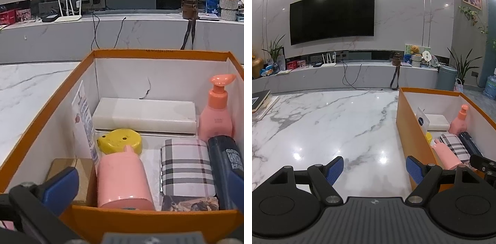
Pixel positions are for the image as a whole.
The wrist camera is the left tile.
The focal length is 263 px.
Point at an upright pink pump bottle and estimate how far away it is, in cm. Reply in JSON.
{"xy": [217, 111], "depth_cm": 31.3}
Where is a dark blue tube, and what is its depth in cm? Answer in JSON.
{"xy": [224, 153], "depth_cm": 28.4}
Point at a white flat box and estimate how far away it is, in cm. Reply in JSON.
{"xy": [144, 111], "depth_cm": 38.7}
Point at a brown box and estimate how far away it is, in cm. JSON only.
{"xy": [87, 182], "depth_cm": 21.8}
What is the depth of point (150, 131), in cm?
37.9
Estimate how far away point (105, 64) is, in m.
0.39
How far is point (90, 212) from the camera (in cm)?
13.8
